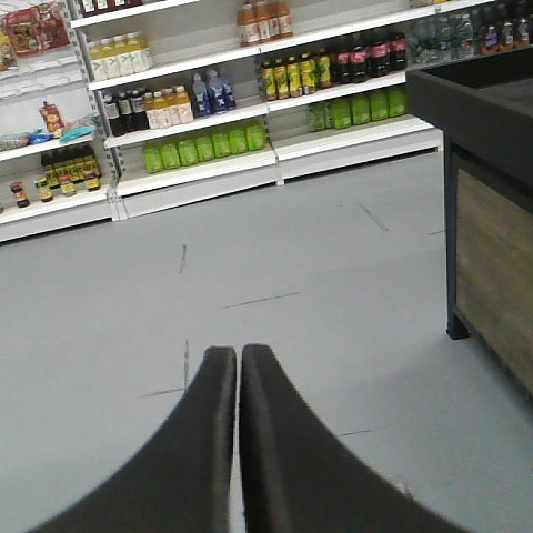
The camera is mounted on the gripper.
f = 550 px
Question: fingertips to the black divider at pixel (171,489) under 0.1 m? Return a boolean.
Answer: true

